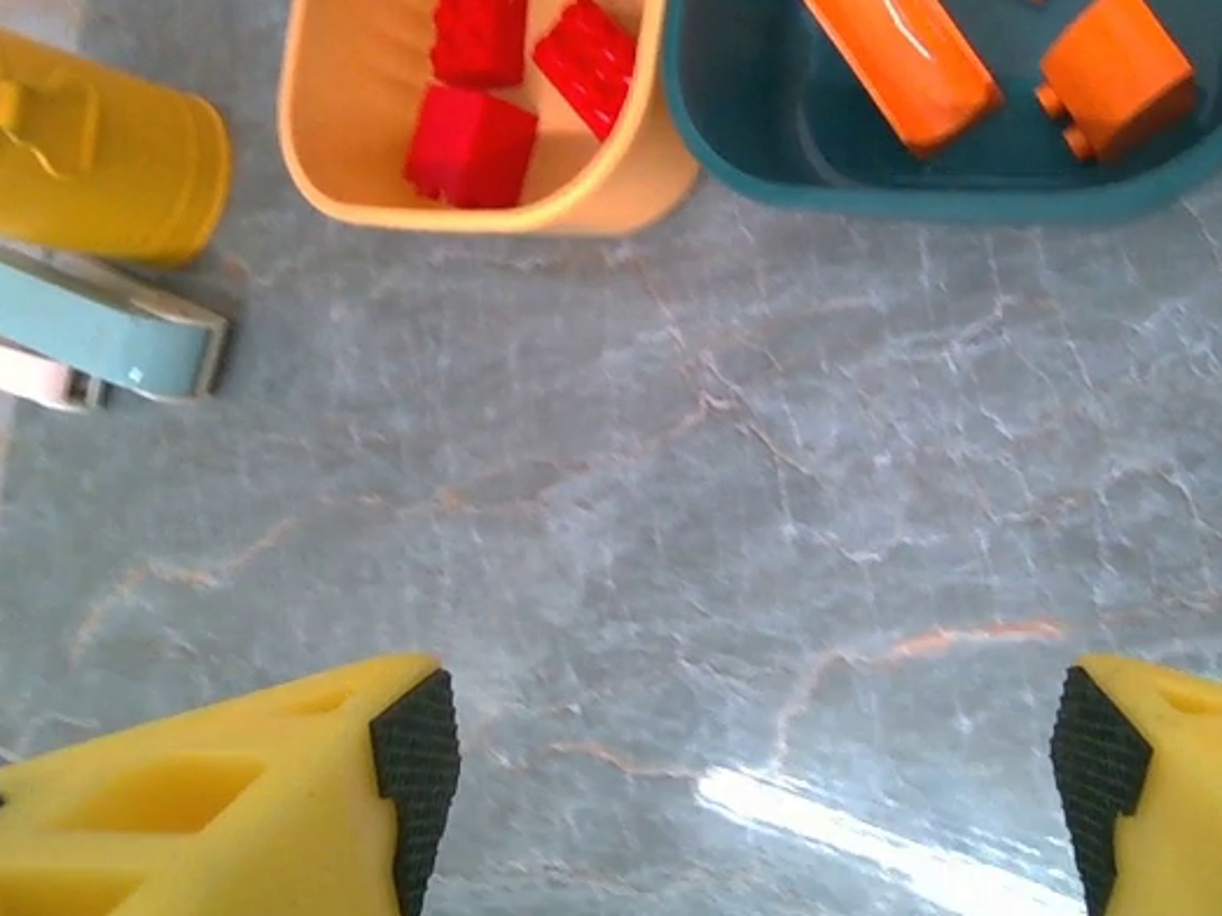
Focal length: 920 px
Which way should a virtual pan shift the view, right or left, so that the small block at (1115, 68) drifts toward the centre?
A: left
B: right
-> B
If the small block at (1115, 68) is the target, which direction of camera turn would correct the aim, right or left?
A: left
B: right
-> B
